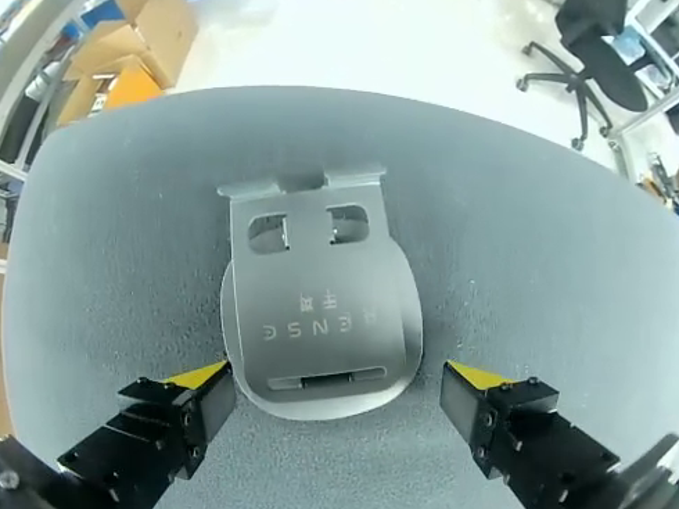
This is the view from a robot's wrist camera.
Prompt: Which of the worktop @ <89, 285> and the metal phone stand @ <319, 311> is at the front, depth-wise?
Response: The metal phone stand, I think.

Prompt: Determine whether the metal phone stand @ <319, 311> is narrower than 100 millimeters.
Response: yes

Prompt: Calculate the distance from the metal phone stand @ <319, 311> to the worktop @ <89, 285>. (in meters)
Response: Roughly 0.139 meters.

